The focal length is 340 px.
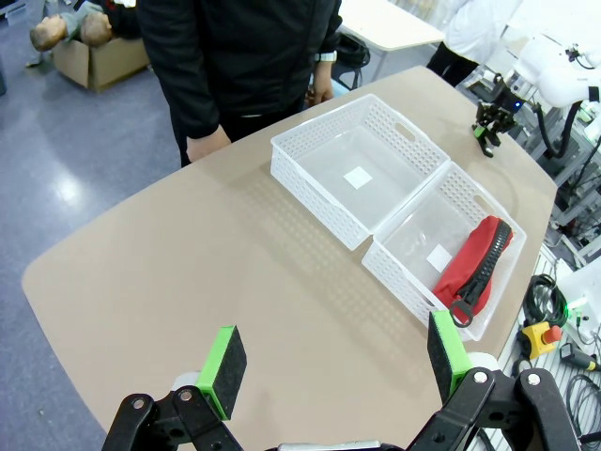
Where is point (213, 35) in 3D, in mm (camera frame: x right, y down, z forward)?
(-150, -333, 500)

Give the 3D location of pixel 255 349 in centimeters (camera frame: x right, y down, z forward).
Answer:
(-5.9, 15.0, 41.5)

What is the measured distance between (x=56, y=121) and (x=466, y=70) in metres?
2.789

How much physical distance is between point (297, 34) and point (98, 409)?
26.57 inches

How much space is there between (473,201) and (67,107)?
2261 mm

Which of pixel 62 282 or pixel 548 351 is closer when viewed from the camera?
pixel 62 282

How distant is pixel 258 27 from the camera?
1.669 ft

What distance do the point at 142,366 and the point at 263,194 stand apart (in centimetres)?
31.9

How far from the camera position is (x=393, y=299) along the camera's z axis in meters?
0.505

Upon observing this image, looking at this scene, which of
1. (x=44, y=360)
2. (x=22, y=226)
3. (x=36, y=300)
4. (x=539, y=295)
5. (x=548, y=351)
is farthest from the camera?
(x=22, y=226)

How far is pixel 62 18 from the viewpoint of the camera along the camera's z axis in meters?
1.422

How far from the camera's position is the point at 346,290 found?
493 millimetres

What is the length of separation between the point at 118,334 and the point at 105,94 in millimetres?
2043

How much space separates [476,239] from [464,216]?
110mm

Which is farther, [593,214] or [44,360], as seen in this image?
[593,214]

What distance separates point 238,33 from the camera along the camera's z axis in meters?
0.505

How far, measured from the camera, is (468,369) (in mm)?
90

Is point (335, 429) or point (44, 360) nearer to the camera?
point (335, 429)

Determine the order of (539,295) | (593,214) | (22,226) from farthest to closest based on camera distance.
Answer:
(593,214), (22,226), (539,295)

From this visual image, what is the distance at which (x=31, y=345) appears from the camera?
1019 mm

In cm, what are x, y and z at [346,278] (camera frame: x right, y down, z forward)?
(6.7, 7.1, 50.4)

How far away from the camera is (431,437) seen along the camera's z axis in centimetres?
6.7

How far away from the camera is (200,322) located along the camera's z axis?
414mm
